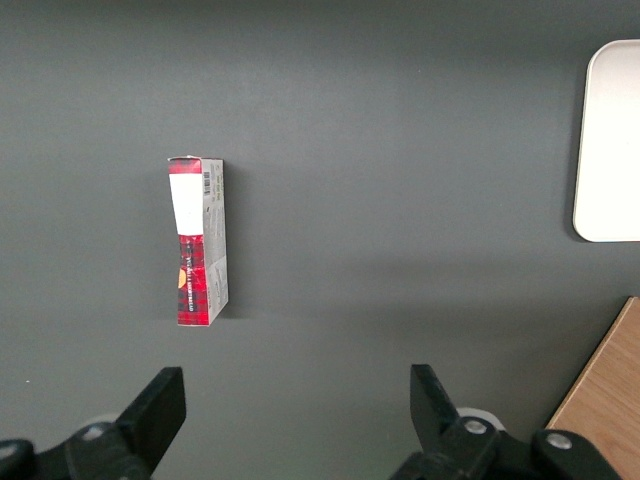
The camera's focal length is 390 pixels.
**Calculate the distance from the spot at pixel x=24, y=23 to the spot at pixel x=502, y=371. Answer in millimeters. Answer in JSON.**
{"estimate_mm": 812}

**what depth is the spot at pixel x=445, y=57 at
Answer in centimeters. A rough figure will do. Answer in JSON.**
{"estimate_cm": 50}

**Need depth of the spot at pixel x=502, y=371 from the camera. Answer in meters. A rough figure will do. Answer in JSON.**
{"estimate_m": 0.59}

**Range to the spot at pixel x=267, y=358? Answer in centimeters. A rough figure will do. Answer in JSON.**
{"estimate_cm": 58}

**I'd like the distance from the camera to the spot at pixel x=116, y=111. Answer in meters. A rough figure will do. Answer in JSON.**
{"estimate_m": 0.51}

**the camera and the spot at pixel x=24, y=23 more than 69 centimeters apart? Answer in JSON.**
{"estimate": false}

